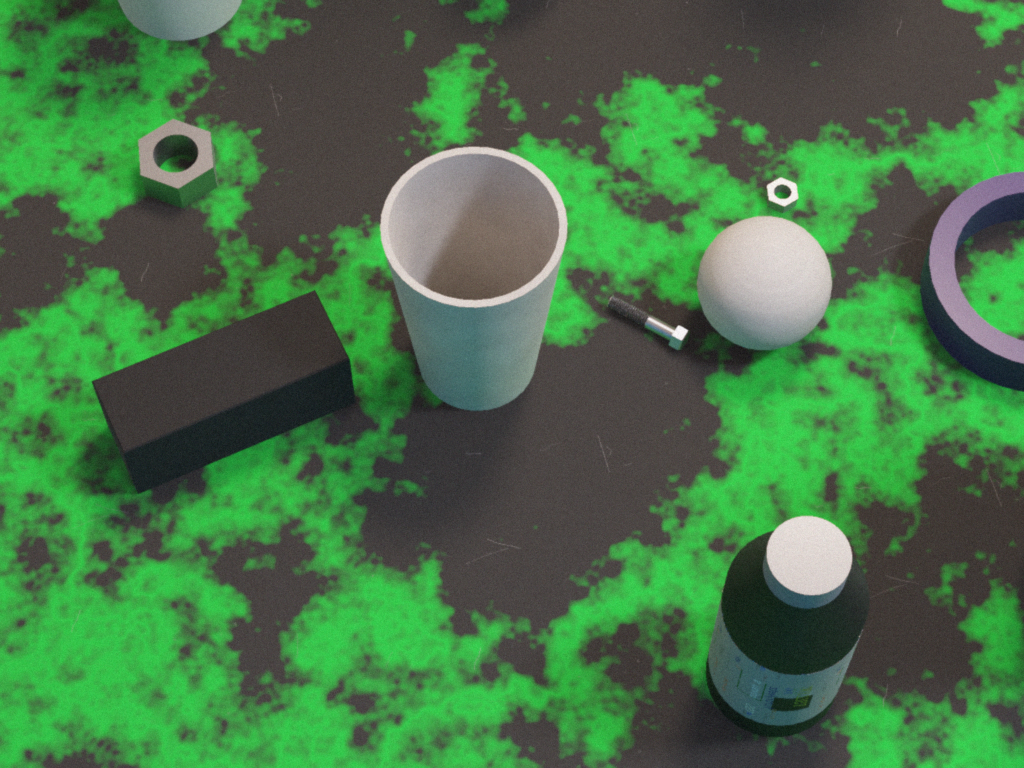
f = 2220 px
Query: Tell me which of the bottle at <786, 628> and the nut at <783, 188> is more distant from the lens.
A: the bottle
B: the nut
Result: B
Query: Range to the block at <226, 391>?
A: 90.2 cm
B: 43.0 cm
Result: A
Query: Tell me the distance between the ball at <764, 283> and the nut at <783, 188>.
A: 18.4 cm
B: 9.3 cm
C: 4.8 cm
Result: B
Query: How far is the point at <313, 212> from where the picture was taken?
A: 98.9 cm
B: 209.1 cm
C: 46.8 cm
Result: A
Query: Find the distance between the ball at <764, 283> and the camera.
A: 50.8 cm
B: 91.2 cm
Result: B
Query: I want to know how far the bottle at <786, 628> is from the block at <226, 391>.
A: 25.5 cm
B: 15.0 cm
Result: A
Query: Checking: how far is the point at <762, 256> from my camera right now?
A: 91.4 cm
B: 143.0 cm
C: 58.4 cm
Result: A
